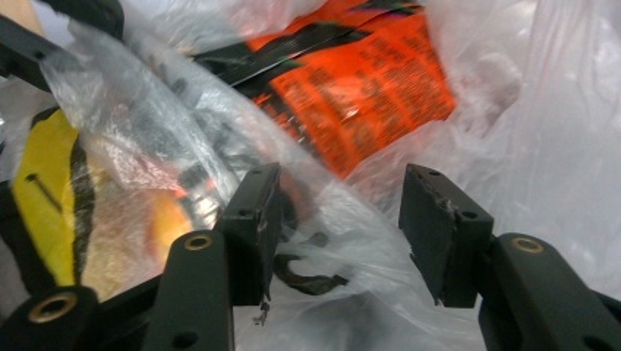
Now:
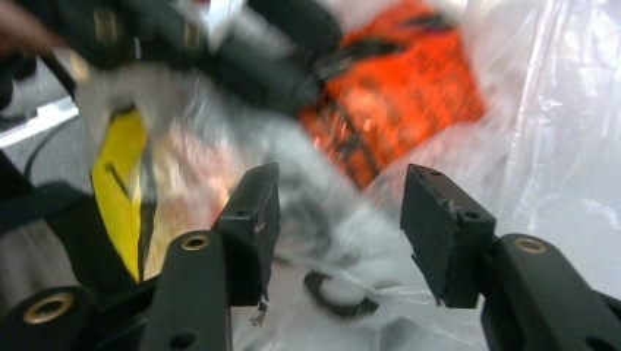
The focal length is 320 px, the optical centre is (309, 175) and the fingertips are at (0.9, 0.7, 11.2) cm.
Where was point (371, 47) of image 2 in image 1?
[322, 33]
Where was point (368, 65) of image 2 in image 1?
[320, 57]
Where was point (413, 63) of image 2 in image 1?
[370, 53]
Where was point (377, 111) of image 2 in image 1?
[330, 110]
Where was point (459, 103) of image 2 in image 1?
[424, 99]
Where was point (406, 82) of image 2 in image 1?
[361, 77]
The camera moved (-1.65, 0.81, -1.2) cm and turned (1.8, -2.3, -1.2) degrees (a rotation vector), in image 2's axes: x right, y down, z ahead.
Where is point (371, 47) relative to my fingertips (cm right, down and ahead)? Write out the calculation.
Same point in image 1: (322, 33)
Lens distortion: small
With the camera's turn undone = (322, 33) rotated by (-1.8, 2.3, 1.2) degrees = (337, 45)
Shift in x = 337 - 371 = -34 px
Pixels from centre = 337 - 309 = 28 px
Depth = (focal length · move right - pixels from centre · move ahead) / shift = (320 · (-1.65) - 28 · (-1.2)) / (-34) = (-528 - (-33.6)) / (-34) = -494.4 / (-34) = 14.5 cm
Right of the camera = (x - centre x) · depth / focal length = (371 - 309) · 14.5 / 320 = 2.8 cm
Down from the camera = (y - centre y) · depth / focal length = (47 - 175) · 14.5 / 320 = -5.8 cm
From the fingertips = (right, down, depth) - fingertips = (2.8, -5.8, 14.5) - (0.9, 0.7, 11.2) = (1.9, -6.5, 3.3) cm
Between the fingers? no
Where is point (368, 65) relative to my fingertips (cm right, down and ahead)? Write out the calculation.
Same point in image 1: (320, 57)
Lens distortion: small
With the camera's turn undone = (320, 57) rotated by (-1.8, 2.3, 1.2) degrees = (335, 68)
Shift in x = 335 - 368 = -33 px
Pixels from centre = 335 - 309 = 26 px
Depth = (focal length · move right - pixels from centre · move ahead) / shift = (320 · (-1.65) - 26 · (-1.2)) / (-33) = (-528 - (-31.2)) / (-33) = -496.8 / (-33) = 15.1 cm
Right of the camera = (x - centre x) · depth / focal length = (368 - 309) · 15.1 / 320 = 2.8 cm
Down from the camera = (y - centre y) · depth / focal length = (65 - 175) · 15.1 / 320 = -5.2 cm
From the fingertips = (right, down, depth) - fingertips = (2.8, -5.2, 15.1) - (0.9, 0.7, 11.2) = (1.9, -5.9, 3.9) cm
Between the fingers? no
